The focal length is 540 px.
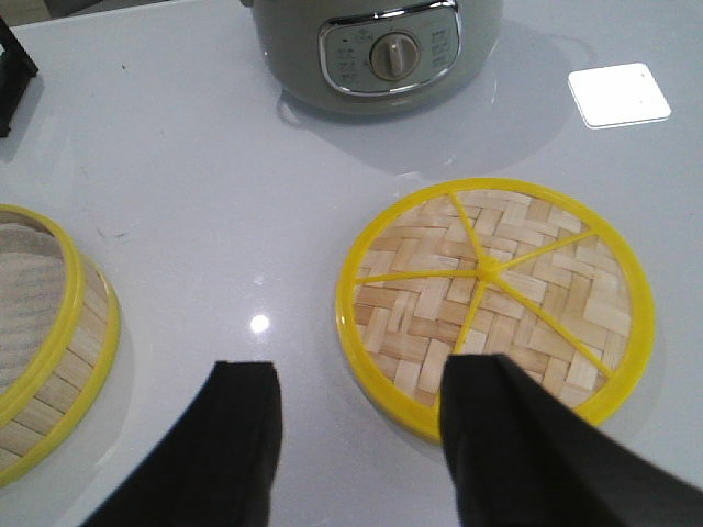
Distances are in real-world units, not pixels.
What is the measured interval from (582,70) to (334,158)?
26.5cm

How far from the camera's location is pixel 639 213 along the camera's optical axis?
43.9 centimetres

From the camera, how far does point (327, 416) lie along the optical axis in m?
0.376

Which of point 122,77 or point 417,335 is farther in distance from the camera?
point 122,77

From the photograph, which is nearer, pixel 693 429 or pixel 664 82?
pixel 693 429

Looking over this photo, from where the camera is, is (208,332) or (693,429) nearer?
(693,429)

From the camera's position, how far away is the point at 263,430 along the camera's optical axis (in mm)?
85

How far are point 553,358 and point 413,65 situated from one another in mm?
266

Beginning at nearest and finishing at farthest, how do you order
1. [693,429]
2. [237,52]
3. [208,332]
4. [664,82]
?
[693,429], [208,332], [664,82], [237,52]

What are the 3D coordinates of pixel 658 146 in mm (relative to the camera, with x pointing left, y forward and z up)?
(-271, 476, 91)

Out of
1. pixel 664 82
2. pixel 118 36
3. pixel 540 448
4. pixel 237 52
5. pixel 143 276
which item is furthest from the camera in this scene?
pixel 118 36

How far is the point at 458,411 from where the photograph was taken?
0.302ft

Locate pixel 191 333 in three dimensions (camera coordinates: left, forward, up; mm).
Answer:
(123, 428, -65)

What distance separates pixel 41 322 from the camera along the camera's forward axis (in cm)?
41.4

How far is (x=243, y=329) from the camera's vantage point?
0.423 metres

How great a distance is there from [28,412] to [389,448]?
9.31 inches

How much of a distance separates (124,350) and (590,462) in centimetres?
41.3

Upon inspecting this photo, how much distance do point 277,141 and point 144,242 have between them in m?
0.162

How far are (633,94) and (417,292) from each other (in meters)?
0.312

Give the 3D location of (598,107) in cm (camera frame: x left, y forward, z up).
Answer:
(-23.5, 51.3, 13.5)

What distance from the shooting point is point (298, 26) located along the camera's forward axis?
46.1cm

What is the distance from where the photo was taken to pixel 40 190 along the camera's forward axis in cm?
54.7

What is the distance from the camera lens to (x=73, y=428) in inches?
15.33
